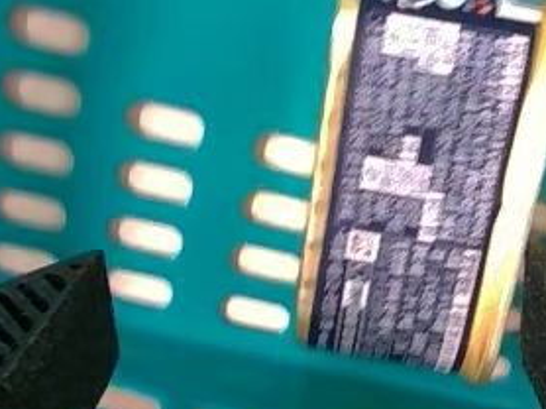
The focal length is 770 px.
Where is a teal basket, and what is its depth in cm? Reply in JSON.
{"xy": [40, 12], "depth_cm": 20.8}
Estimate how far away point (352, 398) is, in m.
0.241
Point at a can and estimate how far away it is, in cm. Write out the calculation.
Location: (444, 81)
Edges: (317, 163), (537, 193)
Apparent size = √((537 − 317)² + (193 − 163)²) = 222 px
True size ≈ 5.0 cm
Distance from the camera = focal length × true size ÷ apparent size = 770 × 5.0 ÷ 222 = 17.3 cm
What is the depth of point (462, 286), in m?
0.180
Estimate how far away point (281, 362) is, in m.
0.245
